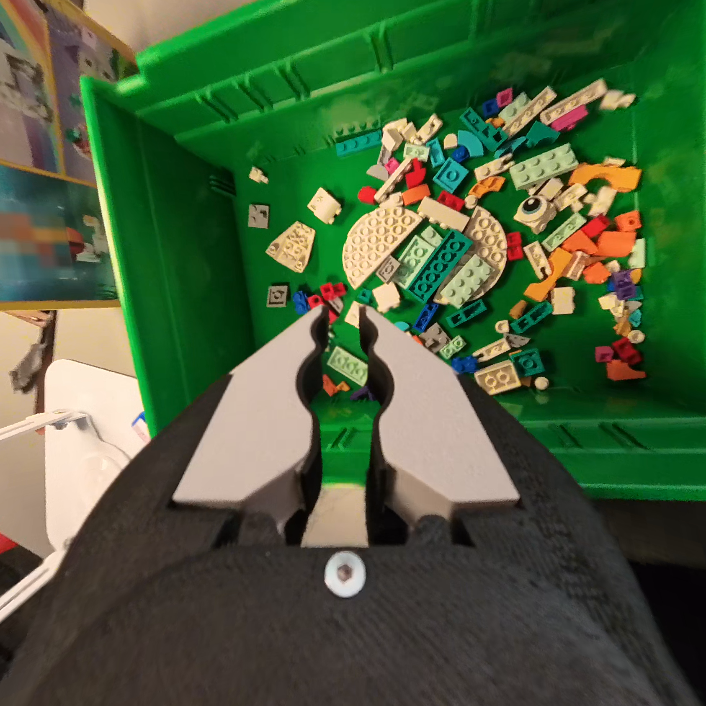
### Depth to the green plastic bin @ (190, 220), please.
21.7 cm

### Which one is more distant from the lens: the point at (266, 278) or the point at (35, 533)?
the point at (35, 533)

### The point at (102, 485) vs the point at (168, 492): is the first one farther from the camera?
yes

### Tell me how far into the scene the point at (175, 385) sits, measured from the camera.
20.0 cm

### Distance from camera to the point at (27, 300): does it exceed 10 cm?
yes

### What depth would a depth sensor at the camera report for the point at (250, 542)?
5.8 cm

